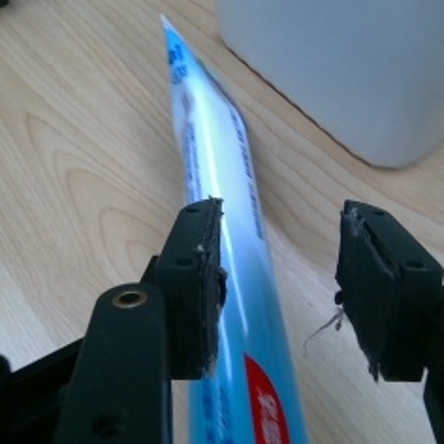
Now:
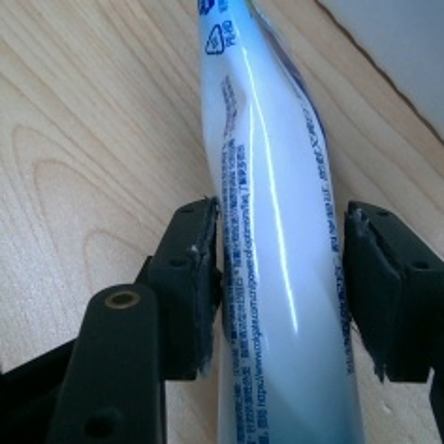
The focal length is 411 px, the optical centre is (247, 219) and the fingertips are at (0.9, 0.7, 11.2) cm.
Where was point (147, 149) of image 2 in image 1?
[142, 159]
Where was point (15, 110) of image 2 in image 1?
[55, 142]
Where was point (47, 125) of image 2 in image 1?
[76, 149]
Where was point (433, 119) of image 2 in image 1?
[326, 126]
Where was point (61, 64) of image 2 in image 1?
[84, 114]
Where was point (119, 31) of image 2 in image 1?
[123, 93]
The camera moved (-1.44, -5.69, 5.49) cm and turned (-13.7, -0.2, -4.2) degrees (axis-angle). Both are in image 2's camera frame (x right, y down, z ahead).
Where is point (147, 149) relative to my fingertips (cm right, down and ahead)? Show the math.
Match in image 1: (142, 159)
Lens distortion: small
Without the rotation = (142, 159) rotated by (13.7, 0.2, 4.2) degrees = (145, 45)
Disparity in y = 45 - 149 = -104 px
Pixels from centre = 45 - 219 = -174 px
Depth = (focal length * move down - pixels from centre * move ahead) / disparity = (411 * (-5.69) - (-174) * 5.49) / (-104) = (-2338.59 - (-955.26)) / (-104) = -1383.33 / (-104) = 13.3 cm
Right of the camera = (x - centre x) * depth / focal length = (147 - 247) * 13.3 / 411 = -3.2 cm
Down from the camera = (y - centre y) * depth / focal length = (149 - 219) * 13.3 / 411 = -2.3 cm
From the fingertips = (right, down, depth) - fingertips = (-3.2, -2.3, 13.3) - (0.9, 0.7, 11.2) = (-4.1, -3.0, 2.1) cm
Would closing now pinch that exact spot? no
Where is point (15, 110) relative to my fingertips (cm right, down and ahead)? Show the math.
Match in image 1: (55, 142)
Lens distortion: small
Without the rotation = (55, 142) rotated by (13.7, 0.2, 4.2) degrees = (51, 18)
Disparity in y = 18 - 110 = -92 px
Pixels from centre = 18 - 219 = -201 px
Depth = (focal length * move down - pixels from centre * move ahead) / disparity = (411 * (-5.69) - (-201) * 5.49) / (-92) = (-2338.59 - (-1103.49)) / (-92) = -1235.1 / (-92) = 13.4 cm
Right of the camera = (x - centre x) * depth / focal length = (15 - 247) * 13.4 / 411 = -7.6 cm
Down from the camera = (y - centre y) * depth / focal length = (110 - 219) * 13.4 / 411 = -3.6 cm
From the fingertips = (right, down, depth) - fingertips = (-7.6, -3.6, 13.4) - (0.9, 0.7, 11.2) = (-8.5, -4.3, 2.2) cm
Would closing now pinch that exact spot? no
